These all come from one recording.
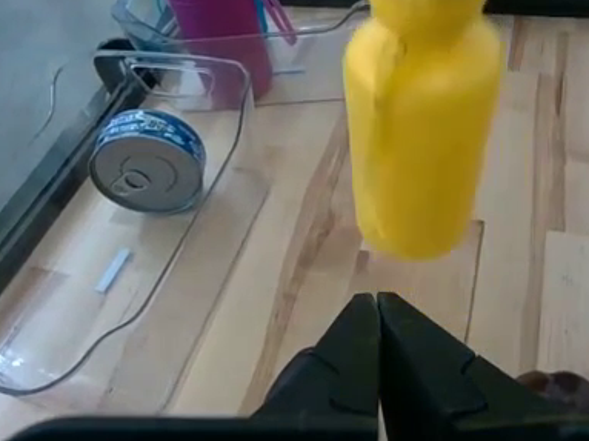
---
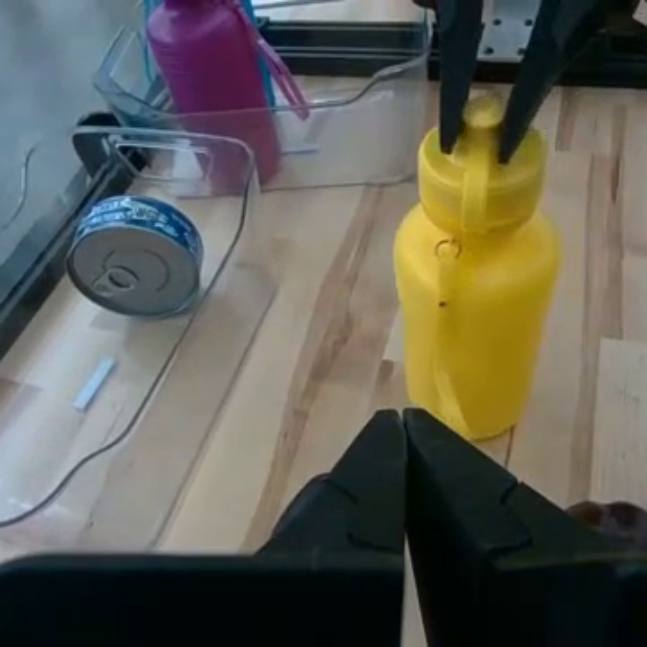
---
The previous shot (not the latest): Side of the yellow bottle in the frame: right.
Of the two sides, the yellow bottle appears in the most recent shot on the right.
